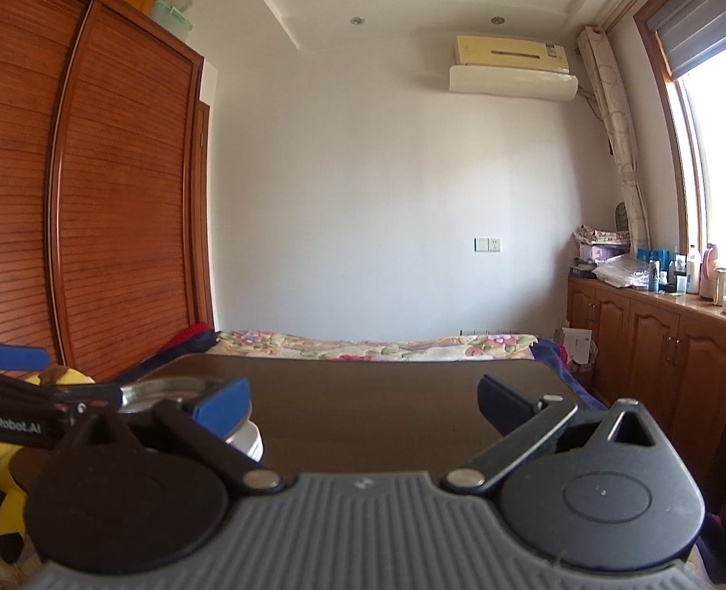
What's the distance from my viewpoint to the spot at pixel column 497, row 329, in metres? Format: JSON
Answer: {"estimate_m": 2.168}
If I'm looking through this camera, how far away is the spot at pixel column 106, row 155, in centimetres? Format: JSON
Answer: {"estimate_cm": 83.6}
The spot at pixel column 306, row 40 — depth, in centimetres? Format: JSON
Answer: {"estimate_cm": 202.5}
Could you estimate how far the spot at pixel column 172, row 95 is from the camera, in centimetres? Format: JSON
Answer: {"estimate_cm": 111.7}
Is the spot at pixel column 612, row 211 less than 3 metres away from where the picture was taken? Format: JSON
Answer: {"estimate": true}
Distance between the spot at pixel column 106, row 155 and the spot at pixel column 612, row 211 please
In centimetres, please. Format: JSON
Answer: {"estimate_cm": 282.2}
